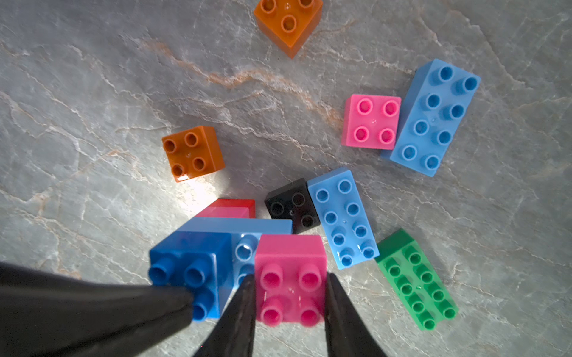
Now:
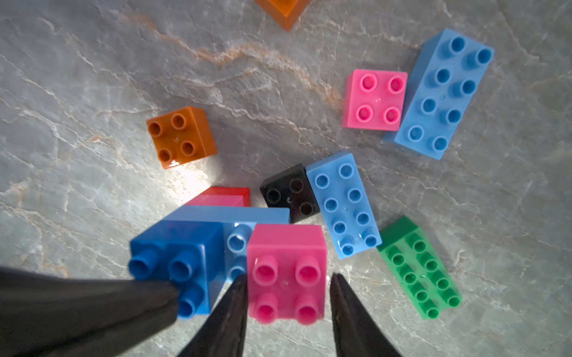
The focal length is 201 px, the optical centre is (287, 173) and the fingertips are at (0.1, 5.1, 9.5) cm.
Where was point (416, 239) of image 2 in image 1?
[412, 252]
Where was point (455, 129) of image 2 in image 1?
[446, 149]
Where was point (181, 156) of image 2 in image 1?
[192, 171]
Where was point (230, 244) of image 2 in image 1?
[237, 253]
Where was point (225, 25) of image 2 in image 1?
[235, 52]
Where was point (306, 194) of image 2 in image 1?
[308, 207]
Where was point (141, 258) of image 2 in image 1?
[160, 266]
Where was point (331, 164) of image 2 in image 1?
[330, 180]
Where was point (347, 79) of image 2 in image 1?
[346, 102]
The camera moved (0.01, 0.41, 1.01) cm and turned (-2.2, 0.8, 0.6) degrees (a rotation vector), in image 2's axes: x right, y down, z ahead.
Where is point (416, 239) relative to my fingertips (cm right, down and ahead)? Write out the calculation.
Match in image 1: (412, 252)
Lens distortion: small, but non-square pixels can throw off triangulation
Depth ≈ 13.2 cm
Right of the camera ≈ 8.5 cm
Down from the camera ≈ 4.1 cm
From the fingertips = (right, down, depth) − fingertips = (8.5, 4.1, 13.2) − (0.1, 5.1, 9.5) = (8.4, -1.0, 3.7) cm
Is that point where the fingertips would close? no
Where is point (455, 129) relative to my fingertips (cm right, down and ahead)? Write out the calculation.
Match in image 1: (446, 149)
Lens distortion: small
Without the rotation = (446, 149) rotated by (2.2, -0.8, -0.6) degrees = (442, 140)
Parallax in x = 442 − 455 = -13 px
Pixels from centre = 442 − 287 = 155 px
Depth = (focal length × move right − pixels from centre × move ahead) / parallax = (201 × 0.01 − 155 × 1.01) / (-13) = (2.01 − 156.55) / (-13) = -154.54 / (-13) = 11.9 cm
Right of the camera ≈ 10.0 cm
Down from the camera ≈ -2.4 cm
From the fingertips = (right, down, depth) − fingertips = (10.0, -2.4, 11.9) − (0.1, 5.1, 9.5) = (9.9, -7.5, 2.4) cm
Is that point where the fingertips would close? no
